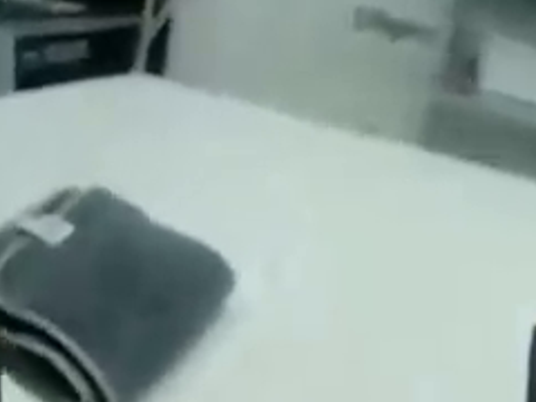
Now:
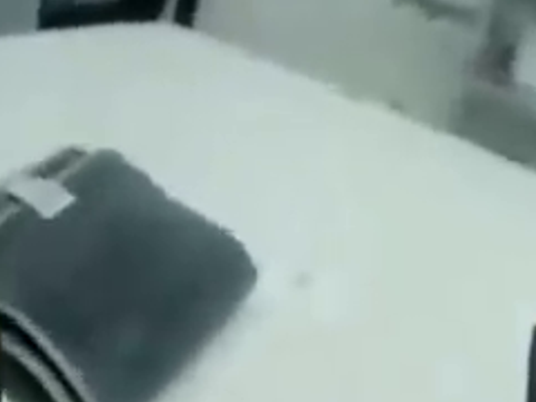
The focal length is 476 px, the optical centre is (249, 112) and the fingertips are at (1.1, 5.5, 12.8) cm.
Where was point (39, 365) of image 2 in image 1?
[58, 356]
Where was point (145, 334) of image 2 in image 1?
[146, 331]
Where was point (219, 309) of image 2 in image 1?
[210, 310]
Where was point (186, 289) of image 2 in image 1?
[178, 294]
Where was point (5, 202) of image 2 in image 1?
[16, 235]
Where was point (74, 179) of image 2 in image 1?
[72, 213]
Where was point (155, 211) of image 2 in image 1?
[144, 233]
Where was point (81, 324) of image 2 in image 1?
[92, 324]
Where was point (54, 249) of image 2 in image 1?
[62, 268]
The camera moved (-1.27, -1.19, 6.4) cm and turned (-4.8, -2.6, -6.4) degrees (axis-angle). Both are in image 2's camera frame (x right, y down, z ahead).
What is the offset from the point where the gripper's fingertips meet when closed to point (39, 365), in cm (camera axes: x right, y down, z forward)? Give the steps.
Match in image 1: (58, 356)
Lens distortion: noticeable, but triangulation still works here
Corrected for the turn = (58, 356) rotated by (4.8, 2.6, 6.4) degrees = (67, 284)
Parallax in y = 284 - 365 = -81 px
Pixels from centre = 284 - 112 = 172 px
Depth = (focal length * move down - pixels from centre * move ahead) / parallax = (476 * (-1.19) - 172 * 6.4) / (-81) = (-566.44 - 1100.8) / (-81) = -1667.24 / (-81) = 20.6 cm
Right of the camera ≈ -11.0 cm
Down from the camera ≈ 13.2 cm
Offset = (right, down, depth) - fingertips = (-11.0, 13.2, 20.6) - (1.1, 5.5, 12.8) = (-12.1, 7.7, 7.8) cm
Would the fingertips close on that exact spot? no
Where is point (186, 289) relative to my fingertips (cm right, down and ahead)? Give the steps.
Match in image 1: (178, 294)
Lens distortion: noticeable, but triangulation still works here
Corrected for the turn = (178, 294) rotated by (4.8, 2.6, 6.4) degrees = (185, 241)
Parallax in y = 241 - 289 = -48 px
Pixels from centre = 241 - 112 = 129 px
Depth = (focal length * move down - pixels from centre * move ahead) / parallax = (476 * (-1.19) - 129 * 6.4) / (-48) = (-566.44 - 825.6) / (-48) = -1392.04 / (-48) = 29.0 cm
Right of the camera ≈ -4.1 cm
Down from the camera ≈ 11.4 cm
Offset = (right, down, depth) - fingertips = (-4.1, 11.4, 29.0) - (1.1, 5.5, 12.8) = (-5.2, 5.9, 16.2) cm
Would the fingertips close on that exact spot? no
